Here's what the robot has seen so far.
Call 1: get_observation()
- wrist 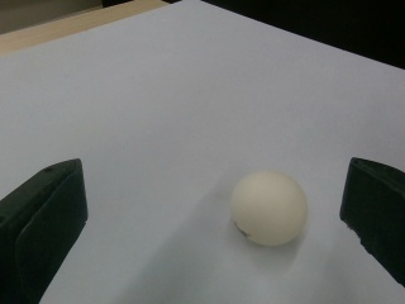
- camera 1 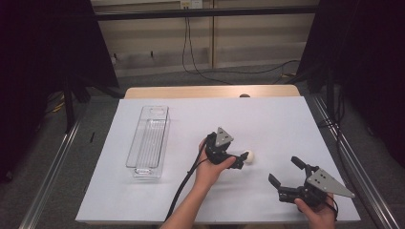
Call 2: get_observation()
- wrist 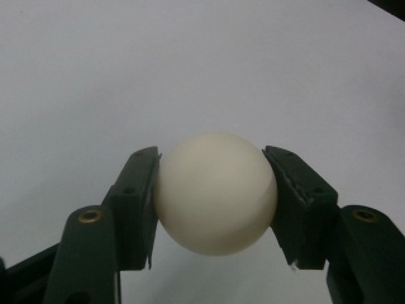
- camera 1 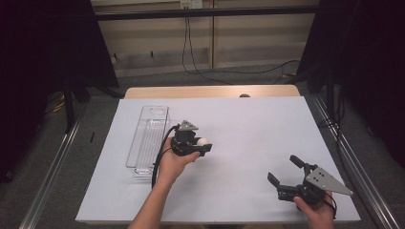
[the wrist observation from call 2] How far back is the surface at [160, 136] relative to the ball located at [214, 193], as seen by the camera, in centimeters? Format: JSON {"result_cm": 12.9}
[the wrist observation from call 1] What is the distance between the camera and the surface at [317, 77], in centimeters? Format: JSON {"result_cm": 29.9}
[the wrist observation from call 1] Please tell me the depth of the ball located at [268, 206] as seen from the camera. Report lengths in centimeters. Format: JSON {"result_cm": 13.5}
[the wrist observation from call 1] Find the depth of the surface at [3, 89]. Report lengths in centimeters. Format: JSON {"result_cm": 23.1}
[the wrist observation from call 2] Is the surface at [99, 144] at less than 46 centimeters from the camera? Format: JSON {"result": true}
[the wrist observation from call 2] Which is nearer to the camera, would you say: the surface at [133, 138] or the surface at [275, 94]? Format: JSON {"result": "surface at [133, 138]"}
